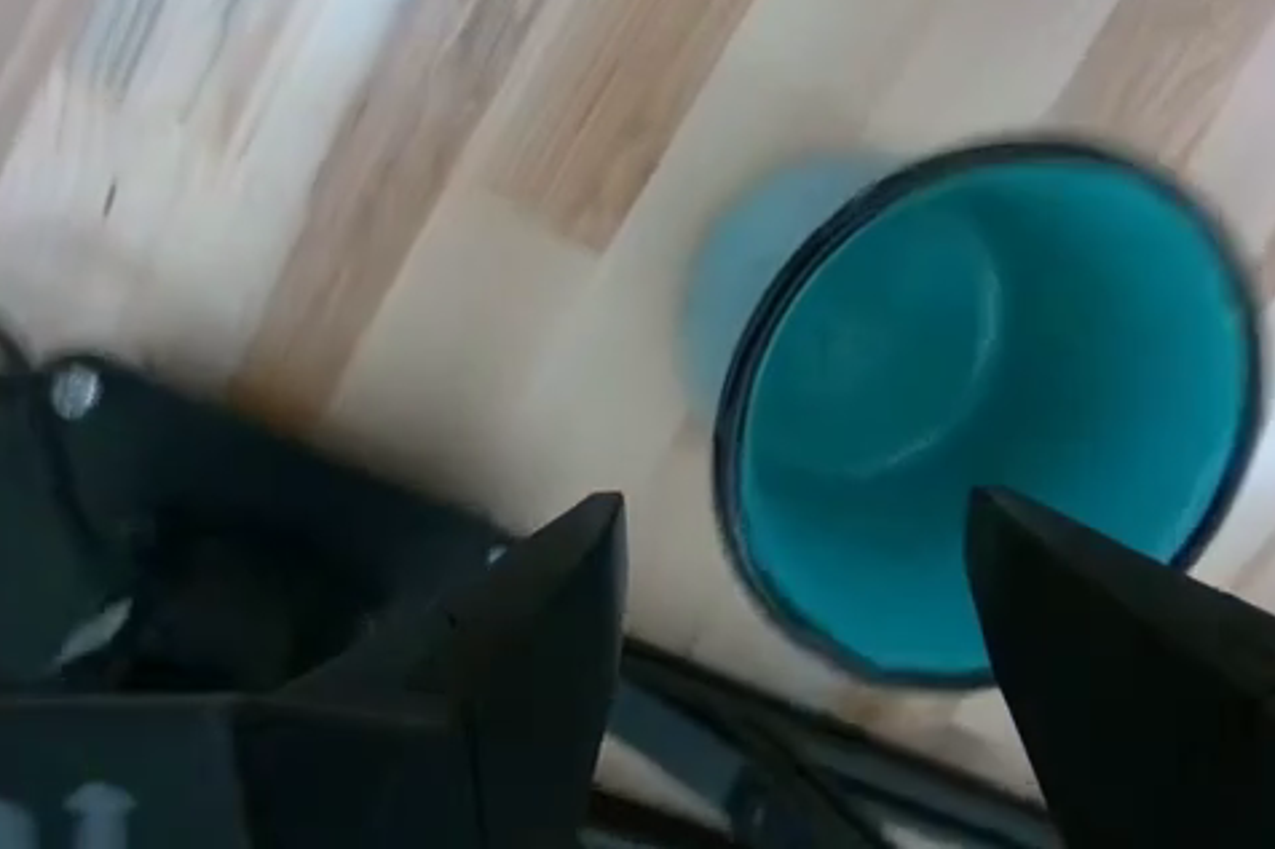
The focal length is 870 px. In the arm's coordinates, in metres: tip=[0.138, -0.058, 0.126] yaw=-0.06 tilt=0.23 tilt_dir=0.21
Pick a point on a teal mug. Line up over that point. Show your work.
Teal mug: pixel (968, 317)
Where the gripper would land: (708, 406)
Error right in the image ≈ 0.096 m
Error up in the image ≈ -0.006 m (measured in the arm's xy plane; from this camera angle, the point appears above the landing spot)
Image right, in the arm's axes = (cos(yaw), sin(yaw)) = (cos(-0.06), sin(-0.06)) = (0.998, -0.060)
Image up, in the arm's axes = (-sin(yaw), cos(yaw)) = (0.060, 0.998)
Move = error right × image right + error up × image up = 0.096 × (0.998, -0.060) + (-0.006) × (0.060, 0.998) = (0.095, -0.012) m
New position = tip + move = (0.138, -0.058) + (0.095, -0.012) = (0.233, -0.070) m
Length of the move = √(0.095² + (-0.012)²) = 0.096 m
Lined up before moving (within 0.02 m)? 0.096 ≥ 0.02, so no
